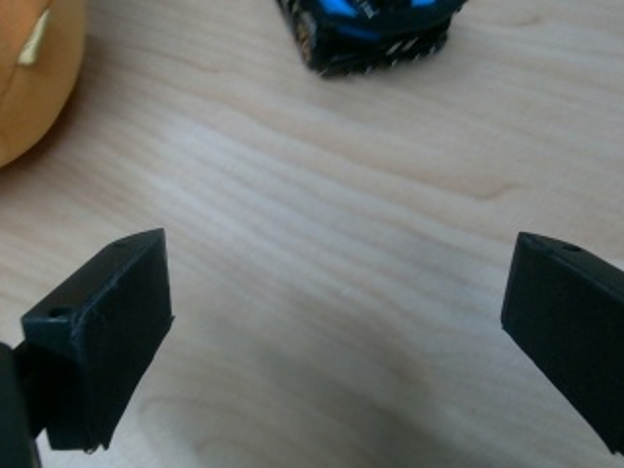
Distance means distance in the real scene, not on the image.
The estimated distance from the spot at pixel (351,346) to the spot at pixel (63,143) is 14.3 cm.
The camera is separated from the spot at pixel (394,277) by 14.4 cm.
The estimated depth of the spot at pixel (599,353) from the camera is 7.2 cm.
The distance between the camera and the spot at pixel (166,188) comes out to 16.2 cm.
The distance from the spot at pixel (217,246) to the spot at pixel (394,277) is 6.3 cm.
